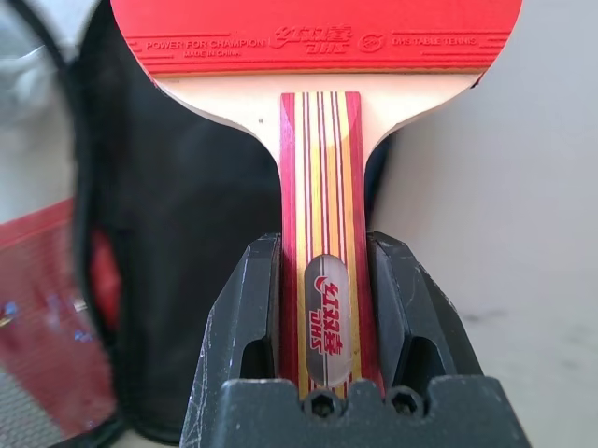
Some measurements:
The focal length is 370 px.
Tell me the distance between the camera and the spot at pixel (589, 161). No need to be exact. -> 20 centimetres
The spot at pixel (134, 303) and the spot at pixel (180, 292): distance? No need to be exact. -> 3 centimetres
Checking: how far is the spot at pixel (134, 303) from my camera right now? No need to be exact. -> 20 centimetres
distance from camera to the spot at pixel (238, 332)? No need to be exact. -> 7 centimetres
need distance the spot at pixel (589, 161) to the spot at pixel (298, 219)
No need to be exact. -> 18 centimetres
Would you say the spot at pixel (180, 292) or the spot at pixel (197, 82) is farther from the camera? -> the spot at pixel (180, 292)
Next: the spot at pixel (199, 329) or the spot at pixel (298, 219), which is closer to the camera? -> the spot at pixel (298, 219)
